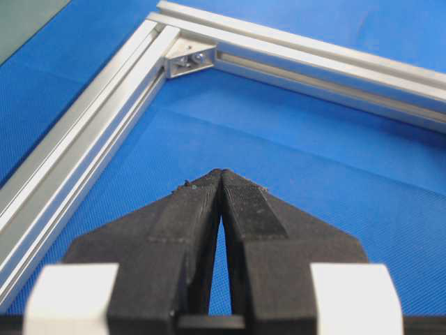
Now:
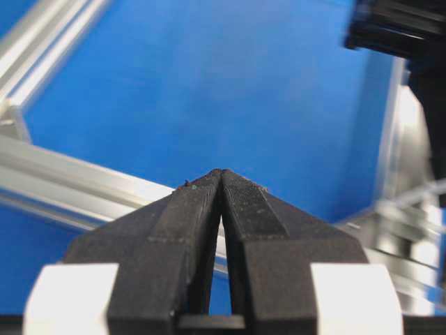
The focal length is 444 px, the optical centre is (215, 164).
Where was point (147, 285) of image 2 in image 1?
on the gripper
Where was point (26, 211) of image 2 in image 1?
out of view
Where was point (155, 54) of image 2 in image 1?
hidden
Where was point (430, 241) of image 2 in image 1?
out of view
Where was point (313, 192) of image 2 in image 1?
out of view
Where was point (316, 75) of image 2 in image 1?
hidden
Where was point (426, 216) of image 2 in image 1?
out of view
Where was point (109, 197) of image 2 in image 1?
out of view
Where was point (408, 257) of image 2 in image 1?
out of view
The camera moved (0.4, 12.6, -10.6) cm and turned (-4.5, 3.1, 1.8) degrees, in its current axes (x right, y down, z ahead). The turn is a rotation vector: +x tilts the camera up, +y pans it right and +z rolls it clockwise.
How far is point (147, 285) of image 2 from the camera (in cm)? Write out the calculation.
Match in image 1: it moves with the camera, so can't triangulate
Depth ≈ 6.6 cm
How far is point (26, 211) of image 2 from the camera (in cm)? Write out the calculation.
Match in image 1: out of view, so can't triangulate
Depth ≈ 25.0 cm
